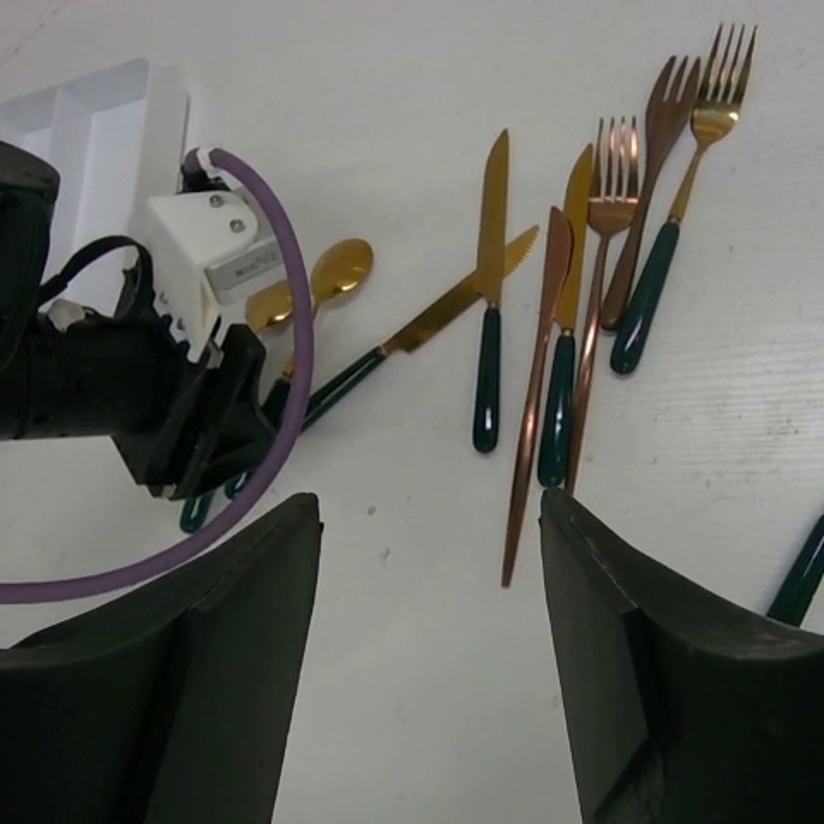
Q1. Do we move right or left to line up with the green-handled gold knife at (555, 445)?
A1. right

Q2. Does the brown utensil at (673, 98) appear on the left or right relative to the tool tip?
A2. right

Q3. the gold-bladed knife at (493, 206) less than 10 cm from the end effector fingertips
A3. no

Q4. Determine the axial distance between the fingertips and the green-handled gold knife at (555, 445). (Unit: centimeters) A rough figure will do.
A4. 13 cm

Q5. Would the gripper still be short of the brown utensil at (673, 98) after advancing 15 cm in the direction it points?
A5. yes

